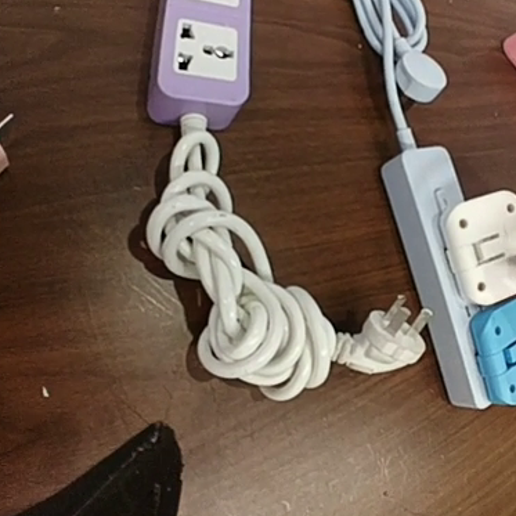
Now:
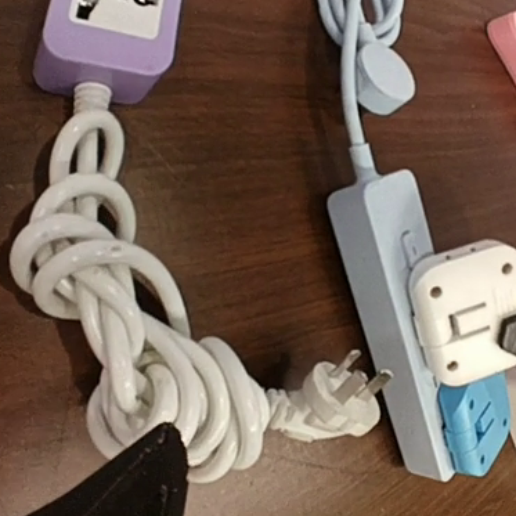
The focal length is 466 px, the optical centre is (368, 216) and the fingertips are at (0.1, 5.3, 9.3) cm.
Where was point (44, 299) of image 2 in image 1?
[171, 259]
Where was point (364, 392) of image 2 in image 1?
[411, 330]
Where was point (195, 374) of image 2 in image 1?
[280, 308]
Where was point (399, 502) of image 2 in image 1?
[456, 452]
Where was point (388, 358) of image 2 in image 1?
[429, 300]
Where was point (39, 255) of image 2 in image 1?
[167, 225]
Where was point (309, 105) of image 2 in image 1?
[355, 122]
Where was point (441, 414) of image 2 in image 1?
[473, 340]
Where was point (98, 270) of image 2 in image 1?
[209, 231]
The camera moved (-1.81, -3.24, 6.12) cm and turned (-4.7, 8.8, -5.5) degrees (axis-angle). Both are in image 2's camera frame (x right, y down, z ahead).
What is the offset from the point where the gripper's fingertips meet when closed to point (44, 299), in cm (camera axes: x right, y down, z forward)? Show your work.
Match in image 1: (171, 259)
Lens distortion: too large to triangulate
Estimated depth ≈ 11.6 cm
Right of the camera ≈ -9.8 cm
Down from the camera ≈ 2.5 cm
From the fingertips = (right, down, depth) − fingertips = (-9.8, 2.5, 11.6) − (0.1, 5.3, 9.3) = (-9.9, -2.8, 2.3) cm
If I closed now, would that point be between the fingertips? no
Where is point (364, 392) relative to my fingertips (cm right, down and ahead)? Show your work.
Match in image 1: (411, 330)
Lens distortion: small
Without the rotation = (411, 330) rotated by (4.7, -8.8, 5.5) degrees = (330, 290)
Parallax in y = 290 − 392 = -102 px
Pixels from centre = 290 − 216 = 74 px
Depth = (focal length × move down − pixels from centre × move ahead) / parallax = (466 × (-3.24) − 74 × 6.12) / (-102) = (-1509.84 − 452.88) / (-102) = -1962.72 / (-102) = 19.2 cm
Right of the camera ≈ -0.2 cm
Down from the camera ≈ 7.6 cm
From the fingertips = (right, down, depth) − fingertips = (-0.2, 7.6, 19.2) − (0.1, 5.3, 9.3) = (-0.3, 2.3, 9.9) cm
If I closed now, would that point be between the fingertips? no
